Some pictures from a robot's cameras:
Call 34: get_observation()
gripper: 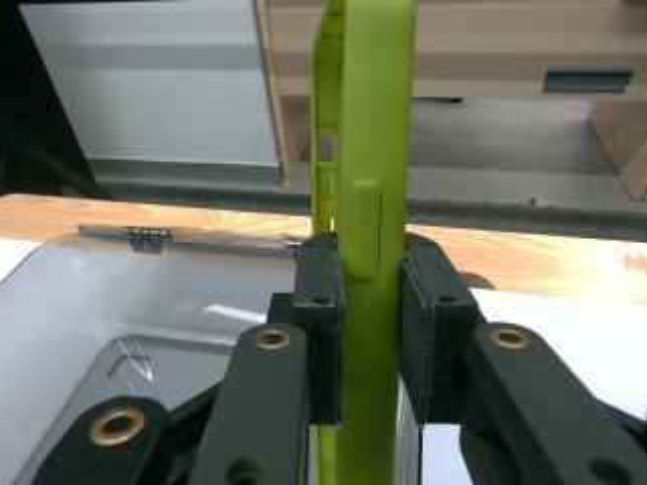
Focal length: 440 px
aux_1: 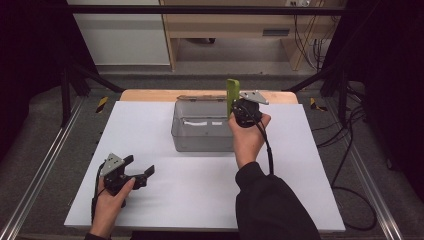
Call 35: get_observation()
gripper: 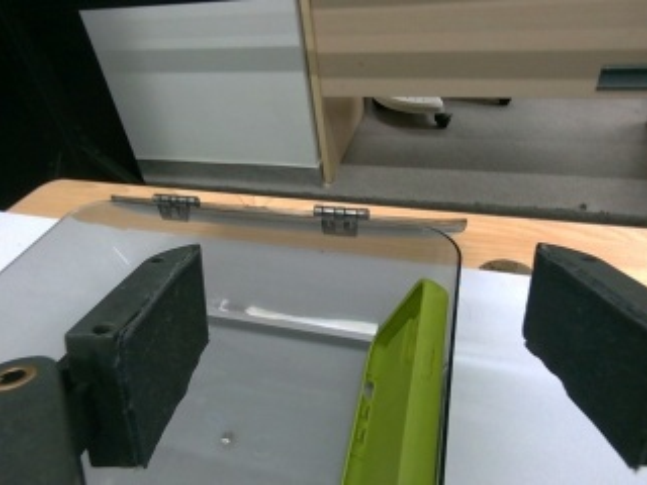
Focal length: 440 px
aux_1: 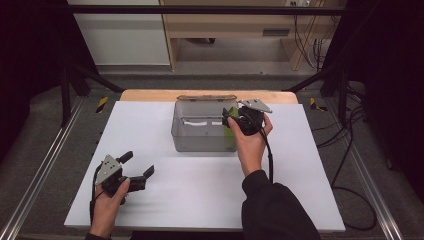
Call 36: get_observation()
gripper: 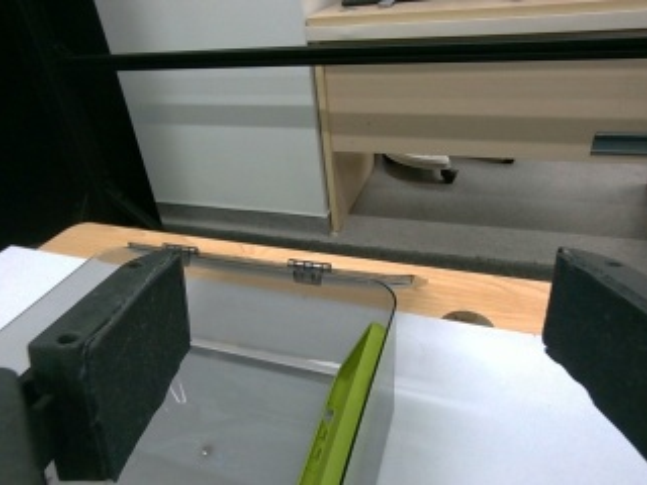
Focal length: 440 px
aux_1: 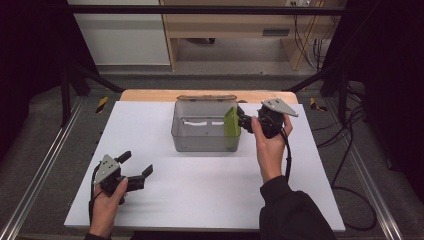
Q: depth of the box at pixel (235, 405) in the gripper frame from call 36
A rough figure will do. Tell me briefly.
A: 32 centimeters from the camera.
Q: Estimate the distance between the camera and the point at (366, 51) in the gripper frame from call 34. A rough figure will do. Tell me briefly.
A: 8 centimeters.
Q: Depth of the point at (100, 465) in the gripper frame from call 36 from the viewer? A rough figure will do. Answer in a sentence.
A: It's about 7 centimeters away.
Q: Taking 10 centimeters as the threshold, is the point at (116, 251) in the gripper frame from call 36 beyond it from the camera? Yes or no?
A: yes
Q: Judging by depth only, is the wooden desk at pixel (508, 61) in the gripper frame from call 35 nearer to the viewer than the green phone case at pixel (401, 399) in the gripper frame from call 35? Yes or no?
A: no
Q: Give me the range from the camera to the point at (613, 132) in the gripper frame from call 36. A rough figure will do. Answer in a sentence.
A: Its depth is about 116 centimeters.
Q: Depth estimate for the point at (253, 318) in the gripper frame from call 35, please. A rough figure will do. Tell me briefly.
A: Close to 32 centimeters.
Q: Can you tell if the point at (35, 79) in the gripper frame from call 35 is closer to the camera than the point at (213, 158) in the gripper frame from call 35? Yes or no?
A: yes
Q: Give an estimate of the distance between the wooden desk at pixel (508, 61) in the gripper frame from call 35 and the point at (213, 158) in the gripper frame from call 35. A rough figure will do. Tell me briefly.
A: About 103 centimeters, straight-line.
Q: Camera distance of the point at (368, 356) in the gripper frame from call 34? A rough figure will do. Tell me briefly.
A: Close to 9 centimeters.
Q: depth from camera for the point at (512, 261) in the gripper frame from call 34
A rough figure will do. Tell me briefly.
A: 39 centimeters.
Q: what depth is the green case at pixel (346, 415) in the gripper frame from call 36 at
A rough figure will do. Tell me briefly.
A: 23 centimeters.
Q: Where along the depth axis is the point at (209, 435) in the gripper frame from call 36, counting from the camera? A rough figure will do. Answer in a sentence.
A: I'd estimate 30 centimeters.
